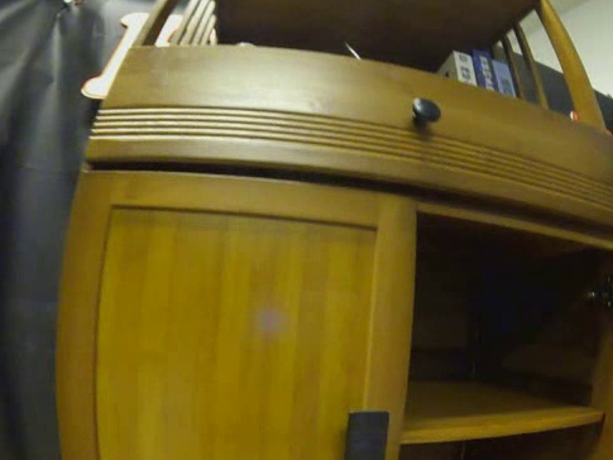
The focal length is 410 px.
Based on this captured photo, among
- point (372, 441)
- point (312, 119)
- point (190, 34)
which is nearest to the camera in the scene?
point (372, 441)

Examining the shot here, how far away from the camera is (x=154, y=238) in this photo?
0.905 ft

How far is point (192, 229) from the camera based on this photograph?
0.926 ft

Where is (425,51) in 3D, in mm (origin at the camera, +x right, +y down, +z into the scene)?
(231, -428, 733)

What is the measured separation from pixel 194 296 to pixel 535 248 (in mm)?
385

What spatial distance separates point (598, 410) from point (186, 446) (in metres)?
0.418

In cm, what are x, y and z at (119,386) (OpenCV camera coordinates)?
(-13.5, 11.8, 24.3)

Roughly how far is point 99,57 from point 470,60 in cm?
75.0

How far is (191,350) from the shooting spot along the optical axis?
25.9cm

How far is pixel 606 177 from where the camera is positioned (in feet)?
1.176

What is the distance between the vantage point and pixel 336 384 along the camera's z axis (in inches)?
10.58

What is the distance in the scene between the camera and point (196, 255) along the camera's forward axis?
278mm

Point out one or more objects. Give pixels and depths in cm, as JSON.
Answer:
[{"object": "brown wooden shoe cabinet", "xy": [345, 119], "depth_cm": 32.8}, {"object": "shelf", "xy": [497, 410], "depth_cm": 34.8}, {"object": "knob", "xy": [426, 110], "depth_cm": 32.4}]

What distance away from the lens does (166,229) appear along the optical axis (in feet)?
0.915

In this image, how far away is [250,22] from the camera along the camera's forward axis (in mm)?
692

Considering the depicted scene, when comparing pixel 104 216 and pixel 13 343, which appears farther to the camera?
pixel 13 343

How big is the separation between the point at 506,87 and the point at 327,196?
0.516 metres

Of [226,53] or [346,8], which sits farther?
[346,8]
